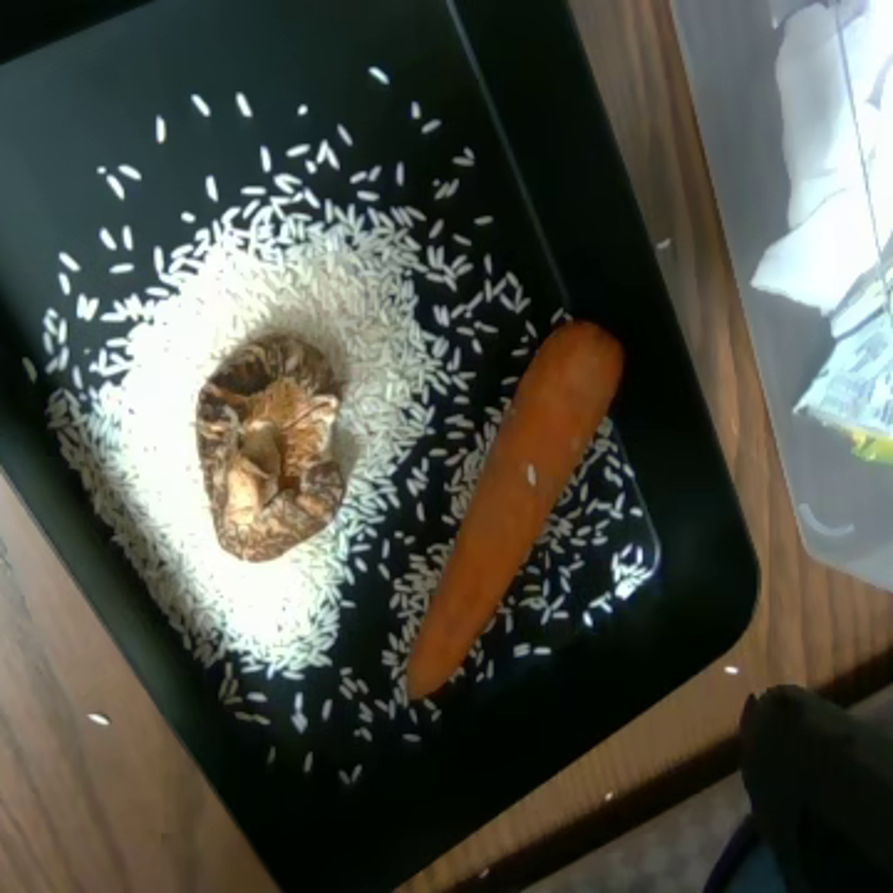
**Question:** What is the depth gap between the gripper fingertips and the black tray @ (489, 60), along the approach direction only (inches)? Just the number.
**Answer:** 8.0

**Question:** What's the planar correction from the current tool axis to the black tray (inches)?
**Answer:** 1.5 right; 2.8 up

**Question:** How far from the camera would you say the carrot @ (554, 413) is (inches)? Just the number.
**Answer:** 9.9

**Question:** Give the lateral move that would center the gripper on the carrot. Measure in inches.
**Answer:** 2.3 right

